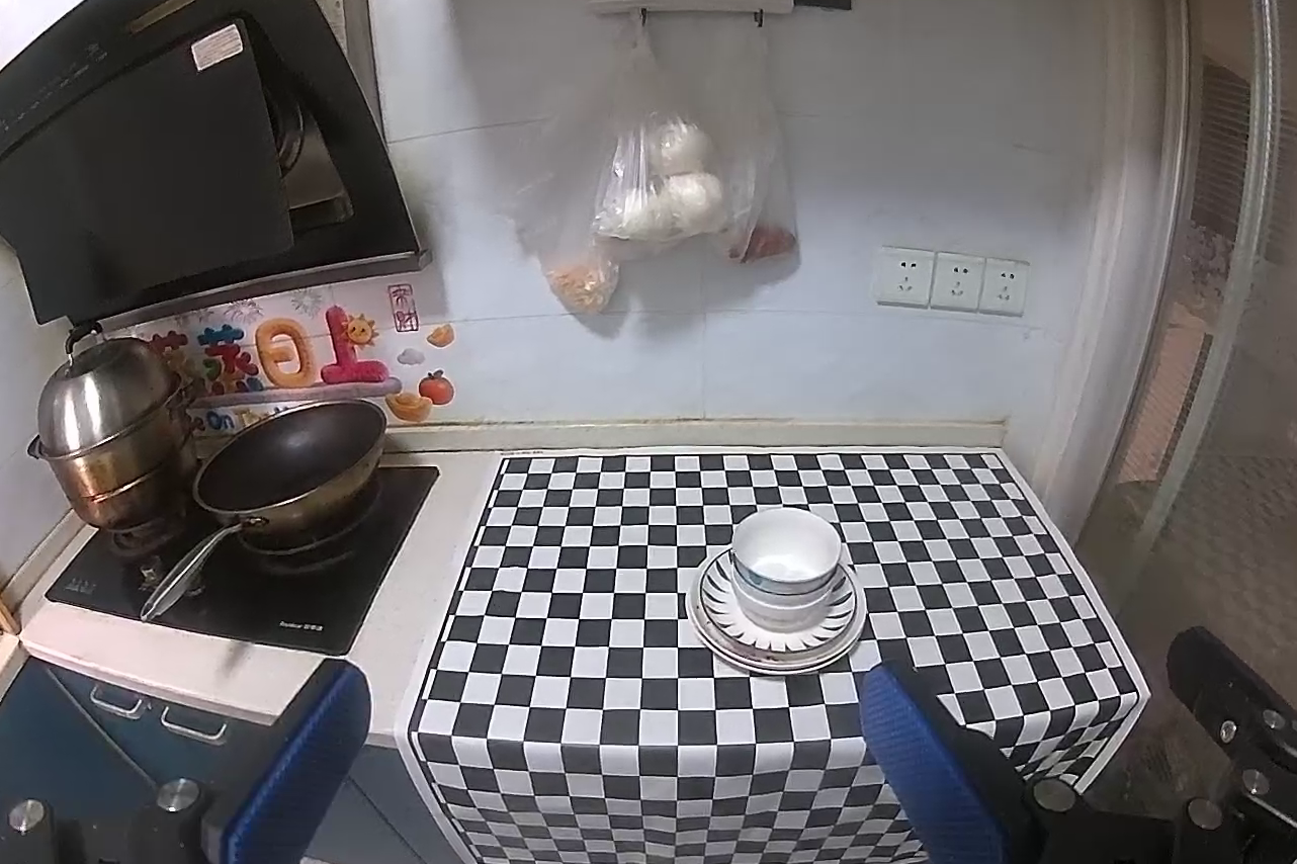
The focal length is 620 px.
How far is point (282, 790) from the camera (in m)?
0.079
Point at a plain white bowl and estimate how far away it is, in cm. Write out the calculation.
Location: (784, 552)
Edge pixels: (731, 553), (842, 553)
Size in the image = 842 - 731 = 111 px
Real size ~ 12.0 cm
Depth = focal length * real size / size in the image = 620 * 12.0 / 111 = 67.0 cm
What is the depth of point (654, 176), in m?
0.685
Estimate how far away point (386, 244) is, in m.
0.787
